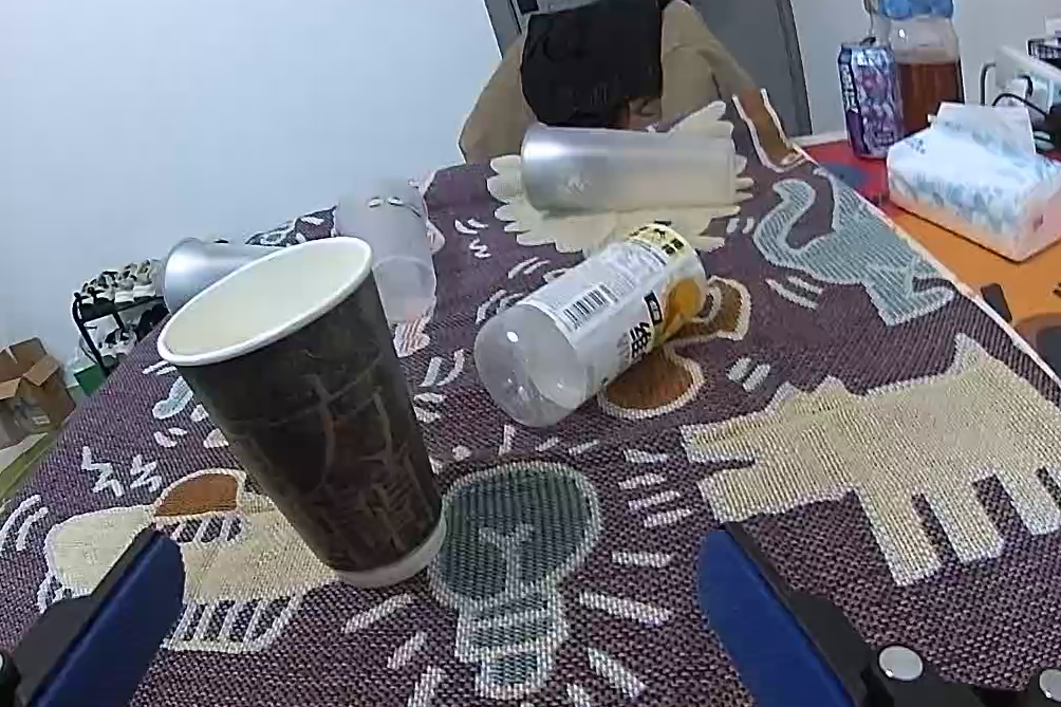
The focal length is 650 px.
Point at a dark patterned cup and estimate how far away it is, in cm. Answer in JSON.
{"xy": [287, 355], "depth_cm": 20.6}
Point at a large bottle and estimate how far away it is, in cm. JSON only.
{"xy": [557, 346], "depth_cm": 31.2}
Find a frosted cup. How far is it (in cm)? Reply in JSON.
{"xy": [570, 169], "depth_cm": 56.0}
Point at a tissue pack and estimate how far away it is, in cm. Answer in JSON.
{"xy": [974, 173], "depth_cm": 32.6}
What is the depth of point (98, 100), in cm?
190.7
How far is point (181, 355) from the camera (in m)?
0.222
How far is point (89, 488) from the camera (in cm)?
41.1
